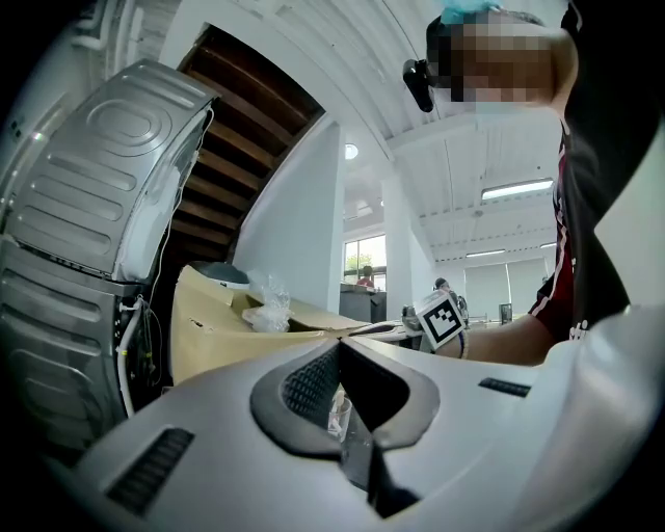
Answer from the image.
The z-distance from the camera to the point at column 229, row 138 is 100.2 cm.
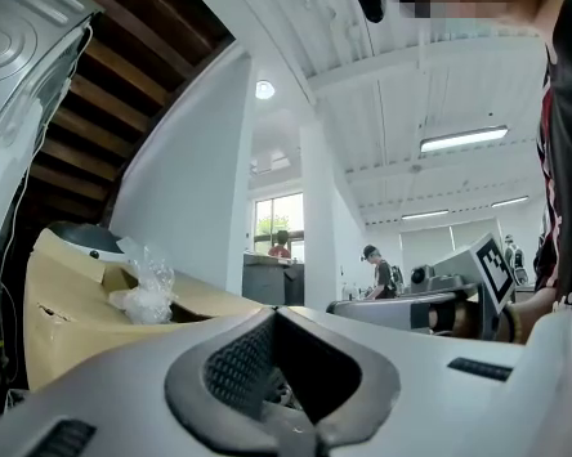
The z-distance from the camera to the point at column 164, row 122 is 156.1 cm.
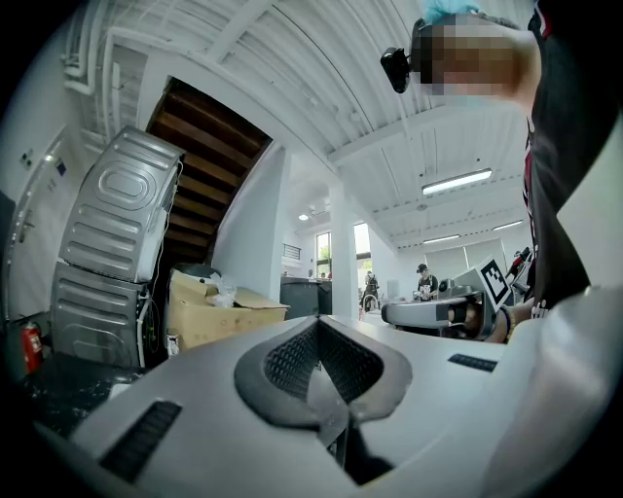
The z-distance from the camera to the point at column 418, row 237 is 425.5 cm.
